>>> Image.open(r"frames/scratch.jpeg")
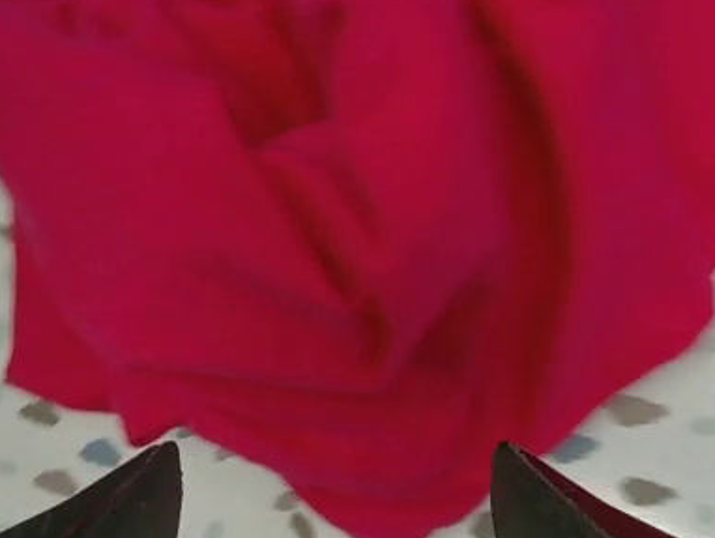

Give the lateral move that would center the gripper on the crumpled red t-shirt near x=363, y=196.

Around 0.7 centimeters right.

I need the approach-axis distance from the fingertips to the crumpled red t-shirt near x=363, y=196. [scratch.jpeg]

It's 6.7 centimeters.

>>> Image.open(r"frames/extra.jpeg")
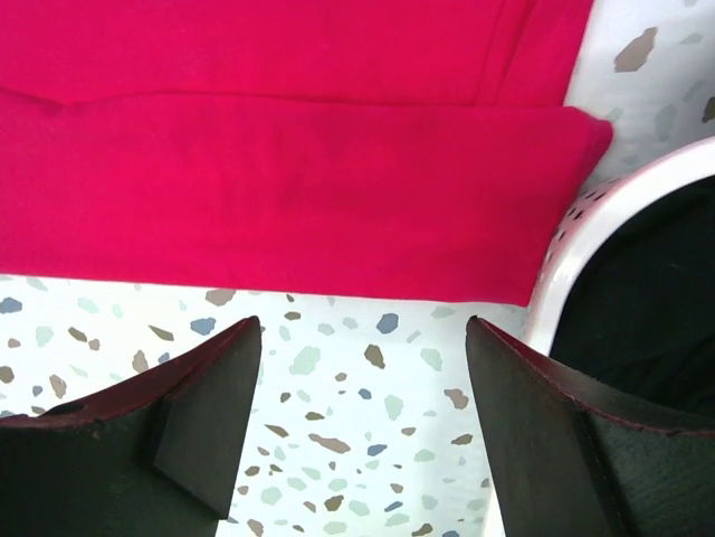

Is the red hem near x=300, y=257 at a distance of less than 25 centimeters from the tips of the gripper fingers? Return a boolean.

True

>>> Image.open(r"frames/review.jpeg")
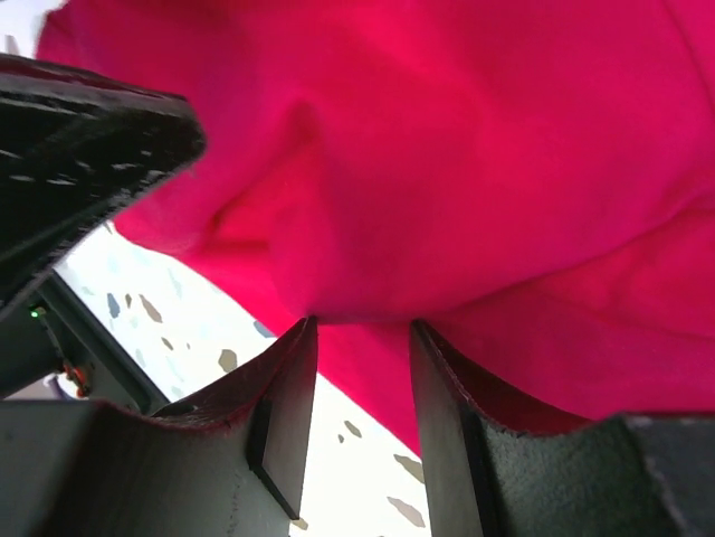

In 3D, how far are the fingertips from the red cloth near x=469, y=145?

7.0 centimeters away.

